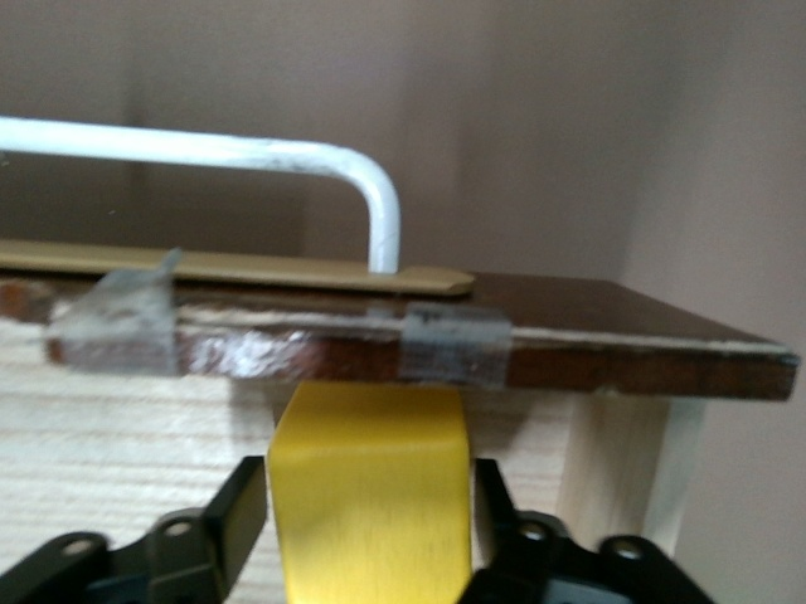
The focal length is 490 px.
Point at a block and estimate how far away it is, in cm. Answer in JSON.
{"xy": [370, 458], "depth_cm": 12.6}
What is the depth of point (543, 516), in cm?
11.8
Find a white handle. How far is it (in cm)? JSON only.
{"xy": [45, 137], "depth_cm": 11.6}
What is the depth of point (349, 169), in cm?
12.3
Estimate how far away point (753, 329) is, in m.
0.285
